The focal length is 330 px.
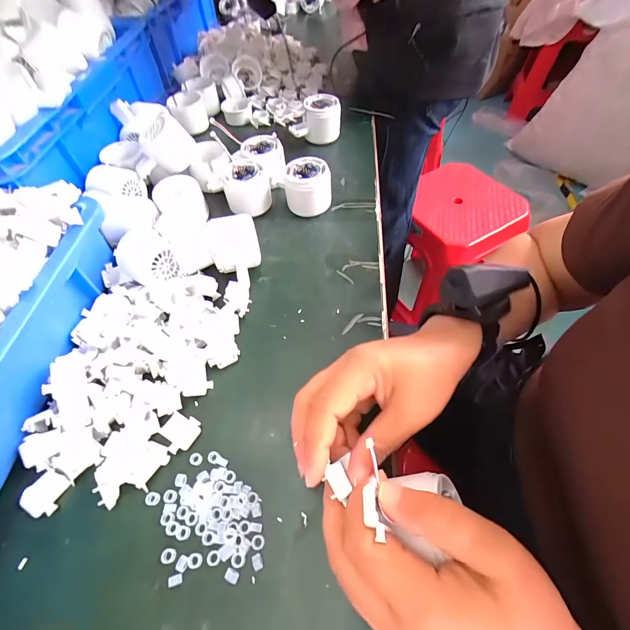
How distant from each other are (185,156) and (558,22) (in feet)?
7.78

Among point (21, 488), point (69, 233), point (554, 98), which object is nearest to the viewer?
point (21, 488)

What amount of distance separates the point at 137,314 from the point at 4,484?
0.16 m

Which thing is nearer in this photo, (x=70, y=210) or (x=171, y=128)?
(x=70, y=210)

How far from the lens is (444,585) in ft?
0.49

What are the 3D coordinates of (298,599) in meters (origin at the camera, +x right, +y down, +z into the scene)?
(-0.011, 0.189, 0.216)

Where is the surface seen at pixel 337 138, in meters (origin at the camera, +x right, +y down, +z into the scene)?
(0.037, -0.290, 0.535)

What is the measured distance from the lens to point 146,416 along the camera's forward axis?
0.921 ft

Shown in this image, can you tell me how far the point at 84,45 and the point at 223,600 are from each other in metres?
0.64

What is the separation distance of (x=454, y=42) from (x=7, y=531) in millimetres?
783

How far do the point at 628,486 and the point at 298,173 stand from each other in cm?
40.0

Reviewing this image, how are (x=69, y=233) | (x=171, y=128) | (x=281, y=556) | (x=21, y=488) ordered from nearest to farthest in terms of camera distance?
1. (x=281, y=556)
2. (x=21, y=488)
3. (x=69, y=233)
4. (x=171, y=128)

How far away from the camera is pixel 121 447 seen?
0.27m

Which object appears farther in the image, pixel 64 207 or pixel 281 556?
pixel 64 207

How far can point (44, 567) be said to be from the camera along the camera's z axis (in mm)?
234

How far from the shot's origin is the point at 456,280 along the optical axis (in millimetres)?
239

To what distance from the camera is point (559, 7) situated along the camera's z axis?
5.400 feet

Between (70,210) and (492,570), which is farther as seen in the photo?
(70,210)

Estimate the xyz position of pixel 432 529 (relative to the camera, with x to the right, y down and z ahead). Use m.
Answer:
(0.058, 0.106, 0.161)

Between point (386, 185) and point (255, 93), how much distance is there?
1.051 ft

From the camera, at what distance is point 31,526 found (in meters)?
0.25

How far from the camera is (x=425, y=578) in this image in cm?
15.4

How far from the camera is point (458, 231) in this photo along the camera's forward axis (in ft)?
2.86
